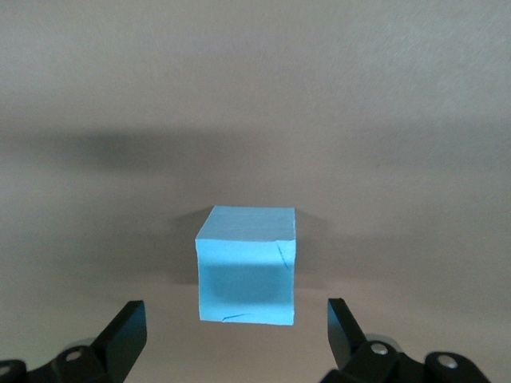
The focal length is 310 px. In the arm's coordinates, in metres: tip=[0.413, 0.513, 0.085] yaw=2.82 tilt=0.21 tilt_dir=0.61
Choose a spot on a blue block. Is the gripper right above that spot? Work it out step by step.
Blue block: pixel (245, 245)
Where the gripper would land: (243, 282)
Error right in the image: about 0.002 m
Error up in the image: about 0.024 m
Image right, in the arm's axes = (cos(yaw), sin(yaw)) = (cos(2.82), sin(2.82)) = (-0.949, 0.316)
Image up, in the arm's axes = (-sin(yaw), cos(yaw)) = (-0.316, -0.949)
Move = error right * image right + error up * image up = 0.002 * (-0.949, 0.316) + 0.024 * (-0.316, -0.949) = (-0.009, -0.022) m
New position = tip + move = (0.413, 0.513) + (-0.009, -0.022) = (0.404, 0.491) m
Length of the move = sqrt((-0.009)^2 + (-0.022)^2) = 0.024 m
Lined up (within 0.02 m)? 0.024 >= 0.02, so no
